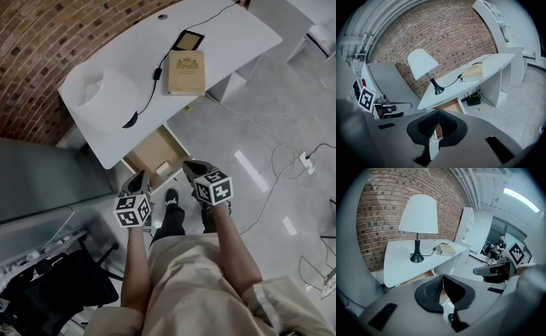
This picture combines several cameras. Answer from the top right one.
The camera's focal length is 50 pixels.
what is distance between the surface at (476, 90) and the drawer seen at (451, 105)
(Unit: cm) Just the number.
71.7
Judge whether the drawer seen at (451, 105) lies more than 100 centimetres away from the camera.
no
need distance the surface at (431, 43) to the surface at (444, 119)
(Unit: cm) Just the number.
95.3
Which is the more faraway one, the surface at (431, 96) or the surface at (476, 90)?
surface at (476, 90)
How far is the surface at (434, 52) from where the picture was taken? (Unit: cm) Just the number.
73.0
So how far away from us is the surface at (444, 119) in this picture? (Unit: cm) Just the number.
7.9
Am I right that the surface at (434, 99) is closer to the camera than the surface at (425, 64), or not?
no
